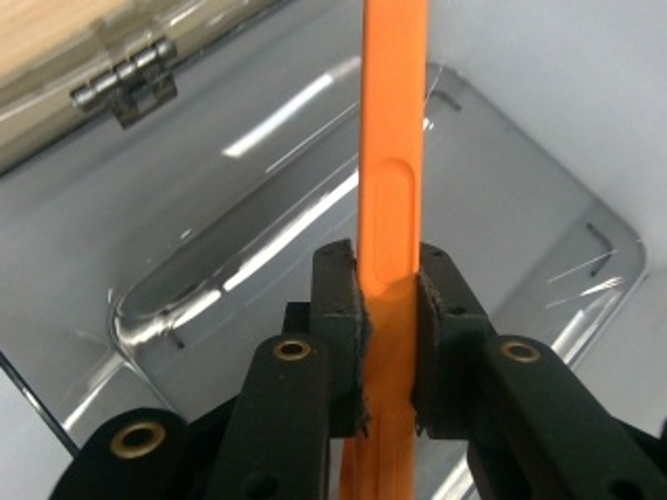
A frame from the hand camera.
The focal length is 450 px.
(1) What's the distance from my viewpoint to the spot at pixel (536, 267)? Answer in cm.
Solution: 22.5
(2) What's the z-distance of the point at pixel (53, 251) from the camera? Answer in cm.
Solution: 20.3
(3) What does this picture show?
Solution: A dark gripper holds a long orange object above a clear plastic container with a metal hinge nearby.
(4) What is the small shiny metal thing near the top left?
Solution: It is a metal hinge.
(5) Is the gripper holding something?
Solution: Yes, it is.
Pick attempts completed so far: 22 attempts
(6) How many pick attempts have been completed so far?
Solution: 22 pick attempts have been completed.
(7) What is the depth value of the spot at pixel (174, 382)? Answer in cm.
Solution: 19.1
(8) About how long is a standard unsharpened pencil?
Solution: About 19 centimetres.
